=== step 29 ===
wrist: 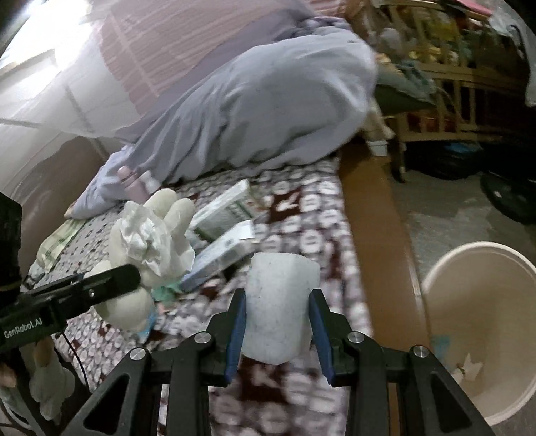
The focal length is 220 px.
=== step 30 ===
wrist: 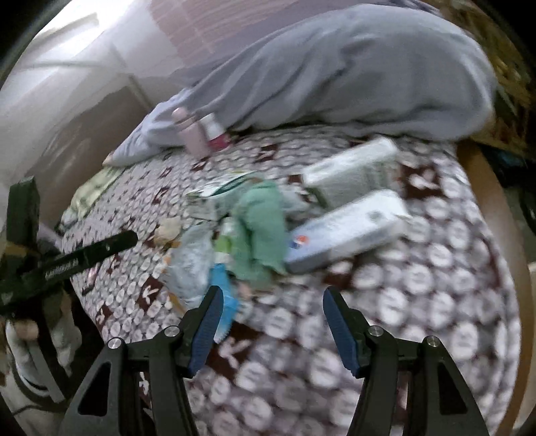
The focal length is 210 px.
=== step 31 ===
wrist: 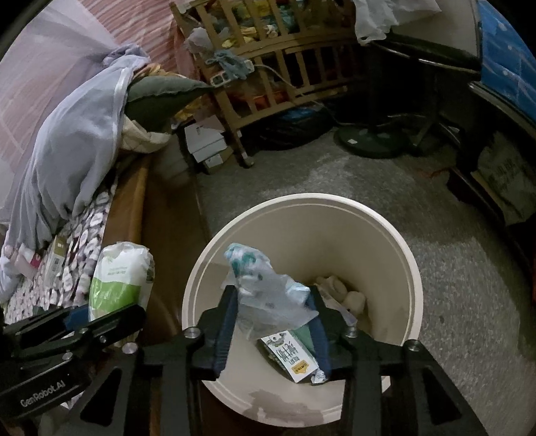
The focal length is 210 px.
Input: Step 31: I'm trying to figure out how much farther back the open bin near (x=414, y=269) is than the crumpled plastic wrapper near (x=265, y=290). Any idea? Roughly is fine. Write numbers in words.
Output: Sixty-two millimetres.
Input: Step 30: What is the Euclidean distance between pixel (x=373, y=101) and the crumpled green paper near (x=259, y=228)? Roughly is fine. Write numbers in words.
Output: Two hundred twenty-nine millimetres.
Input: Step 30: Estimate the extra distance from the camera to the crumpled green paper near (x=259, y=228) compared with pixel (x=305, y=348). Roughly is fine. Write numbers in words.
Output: Sixty millimetres.
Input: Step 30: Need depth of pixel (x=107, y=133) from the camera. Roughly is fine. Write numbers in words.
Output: One thousand one hundred forty-nine millimetres.
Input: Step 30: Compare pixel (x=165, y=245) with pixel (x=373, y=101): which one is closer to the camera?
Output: Pixel (x=373, y=101).
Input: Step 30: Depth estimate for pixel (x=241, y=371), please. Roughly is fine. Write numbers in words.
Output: One hundred fifty-two millimetres.
